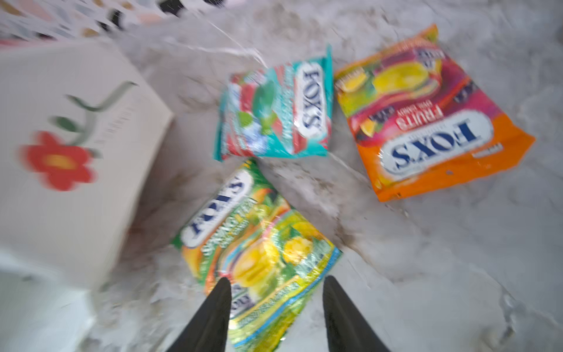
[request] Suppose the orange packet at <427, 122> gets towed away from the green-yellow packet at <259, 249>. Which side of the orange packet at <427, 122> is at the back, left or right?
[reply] left
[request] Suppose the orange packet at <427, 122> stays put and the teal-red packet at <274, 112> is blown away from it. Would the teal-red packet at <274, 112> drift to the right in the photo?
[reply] no
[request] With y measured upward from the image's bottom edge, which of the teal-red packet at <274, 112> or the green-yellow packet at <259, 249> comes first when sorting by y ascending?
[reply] the green-yellow packet
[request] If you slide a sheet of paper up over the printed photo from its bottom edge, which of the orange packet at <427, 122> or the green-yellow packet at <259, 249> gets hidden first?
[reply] the green-yellow packet
